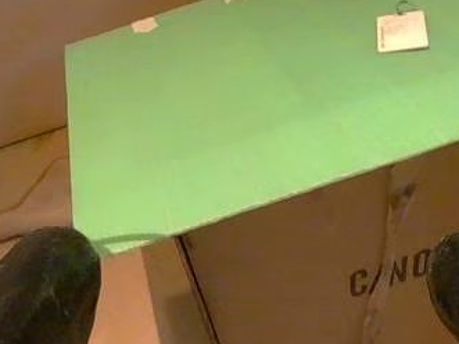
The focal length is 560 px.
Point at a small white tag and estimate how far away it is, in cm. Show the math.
Position in the image: (400, 29)
Edge pixels: (377, 28), (426, 24)
Apparent span = sqrt((426 - 377)^2 + (28 - 24)^2) = 49 px
Real span ≈ 5.2 cm
Depth = focal length * real span / apparent span = 560 * 5.2 / 49 = 59.4 cm
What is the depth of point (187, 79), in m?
0.645
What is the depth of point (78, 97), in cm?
67.8
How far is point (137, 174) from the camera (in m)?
0.536
